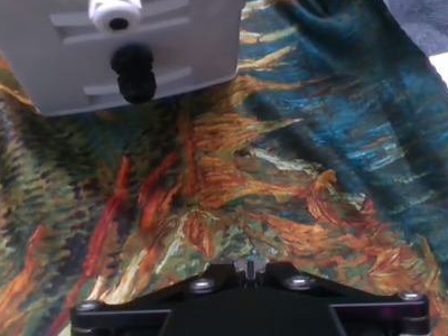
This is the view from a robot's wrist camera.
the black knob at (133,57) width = 2.3 cm
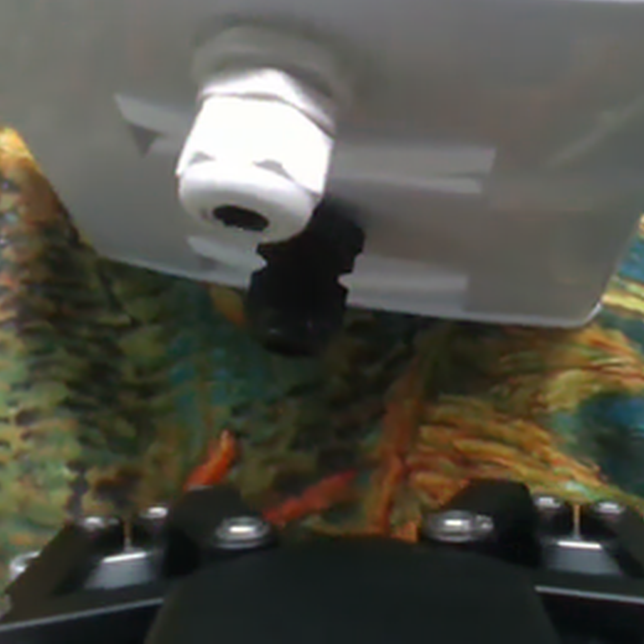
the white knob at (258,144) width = 2.5 cm
